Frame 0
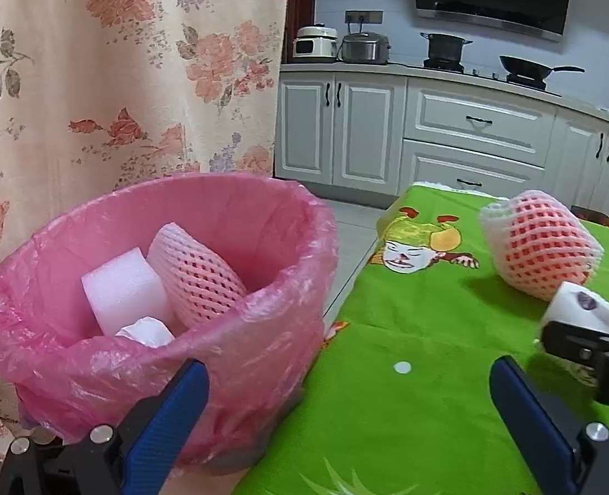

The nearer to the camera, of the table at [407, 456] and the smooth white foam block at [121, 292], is the table.
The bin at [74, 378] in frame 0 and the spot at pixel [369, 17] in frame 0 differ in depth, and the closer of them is the bin at [74, 378] in frame 0.
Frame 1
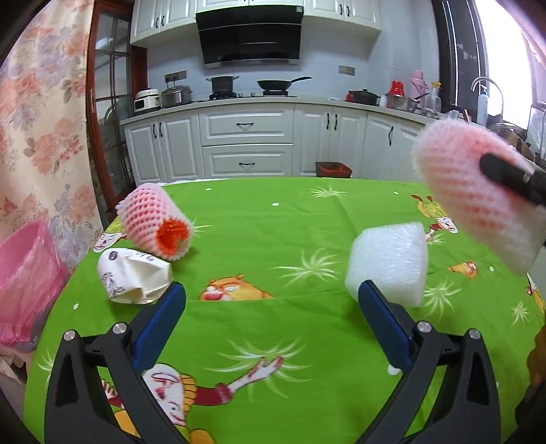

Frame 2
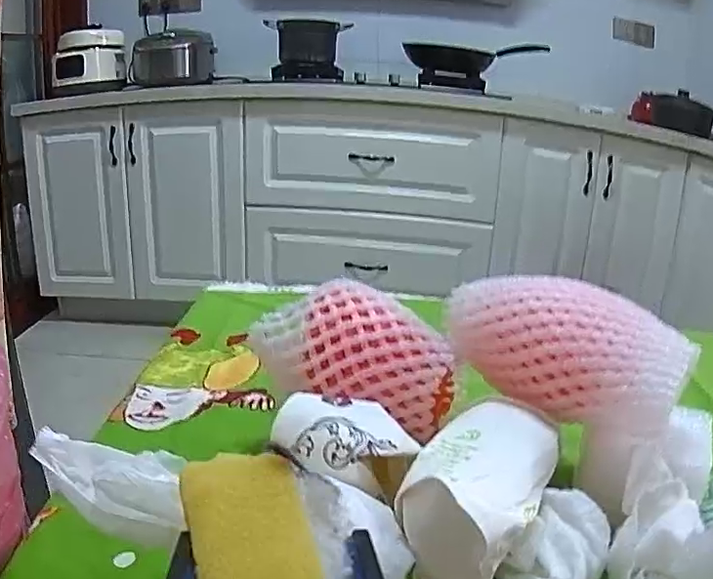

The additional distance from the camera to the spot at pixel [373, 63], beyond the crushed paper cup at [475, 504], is 75.4 inches.
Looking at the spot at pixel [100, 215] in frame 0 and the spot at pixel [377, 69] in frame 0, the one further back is the spot at pixel [377, 69] in frame 0.
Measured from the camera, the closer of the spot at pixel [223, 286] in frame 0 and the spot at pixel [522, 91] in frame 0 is the spot at pixel [223, 286] in frame 0.
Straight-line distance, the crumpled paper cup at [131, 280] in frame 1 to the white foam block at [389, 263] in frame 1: 8.8 inches.
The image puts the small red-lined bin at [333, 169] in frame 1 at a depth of 60.4 inches.
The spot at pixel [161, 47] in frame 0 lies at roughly 12.9 inches from the camera.
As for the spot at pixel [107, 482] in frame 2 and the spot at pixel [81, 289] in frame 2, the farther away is the spot at pixel [81, 289] in frame 2.
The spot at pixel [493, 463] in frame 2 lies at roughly 8.8 inches from the camera.
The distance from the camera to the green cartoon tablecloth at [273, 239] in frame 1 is 10.7 inches.
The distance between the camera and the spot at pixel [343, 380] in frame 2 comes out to 11.6 inches.
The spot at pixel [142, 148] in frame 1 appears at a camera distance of 60.3 inches.
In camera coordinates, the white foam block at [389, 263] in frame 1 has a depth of 5.7 inches.
